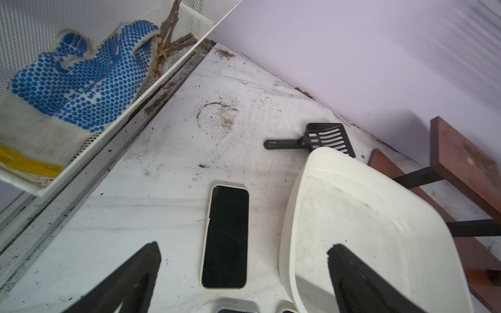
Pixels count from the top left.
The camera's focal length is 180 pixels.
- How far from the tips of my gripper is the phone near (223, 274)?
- Around 22 cm.
